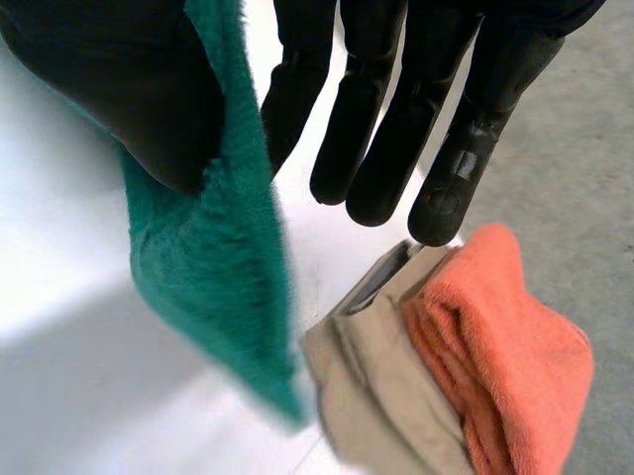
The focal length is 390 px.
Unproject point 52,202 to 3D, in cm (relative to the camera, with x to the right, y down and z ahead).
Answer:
(-17.6, -2.2, 26.1)

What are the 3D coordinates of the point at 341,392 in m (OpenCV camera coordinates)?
(0.022, 0.129, 0.317)

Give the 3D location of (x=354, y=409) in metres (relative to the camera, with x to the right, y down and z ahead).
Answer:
(0.033, 0.141, 0.313)

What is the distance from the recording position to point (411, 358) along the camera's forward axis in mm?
307

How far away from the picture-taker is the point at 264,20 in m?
0.542

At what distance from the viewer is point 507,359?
10.87 inches

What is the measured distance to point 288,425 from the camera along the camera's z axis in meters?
0.308

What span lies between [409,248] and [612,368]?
0.464 metres

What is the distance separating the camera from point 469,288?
0.907ft

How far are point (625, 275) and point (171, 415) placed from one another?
64.6cm

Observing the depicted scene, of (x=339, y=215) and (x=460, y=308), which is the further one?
(x=339, y=215)

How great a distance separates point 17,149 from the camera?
0.851 ft

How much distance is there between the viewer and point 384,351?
0.980ft

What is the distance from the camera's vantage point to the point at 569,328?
384 mm

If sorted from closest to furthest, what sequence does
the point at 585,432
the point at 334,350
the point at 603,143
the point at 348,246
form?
the point at 334,350, the point at 348,246, the point at 603,143, the point at 585,432

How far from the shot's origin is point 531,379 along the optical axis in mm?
287

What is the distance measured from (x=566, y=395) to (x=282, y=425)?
0.237m

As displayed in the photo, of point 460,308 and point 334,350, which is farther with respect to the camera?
point 334,350

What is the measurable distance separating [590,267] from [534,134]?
0.738 feet

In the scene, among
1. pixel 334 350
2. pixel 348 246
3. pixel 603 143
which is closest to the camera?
pixel 334 350

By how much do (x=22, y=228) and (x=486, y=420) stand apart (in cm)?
34.7

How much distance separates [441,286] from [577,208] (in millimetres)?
443

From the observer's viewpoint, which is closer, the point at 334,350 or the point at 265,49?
the point at 334,350
